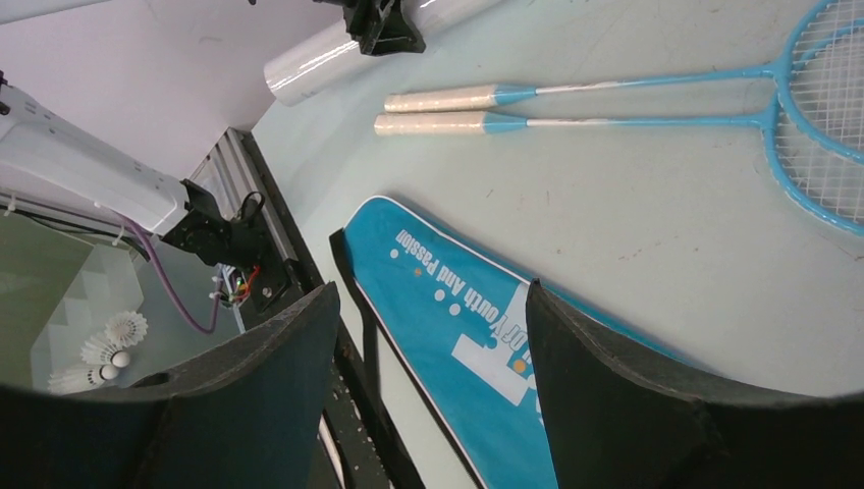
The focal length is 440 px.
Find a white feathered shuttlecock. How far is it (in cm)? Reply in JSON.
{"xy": [82, 377], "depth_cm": 78.8}
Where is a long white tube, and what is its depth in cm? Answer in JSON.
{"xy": [325, 60], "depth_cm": 55.9}
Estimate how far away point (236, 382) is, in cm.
7.3
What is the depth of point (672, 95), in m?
0.402
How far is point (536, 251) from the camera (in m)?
0.431
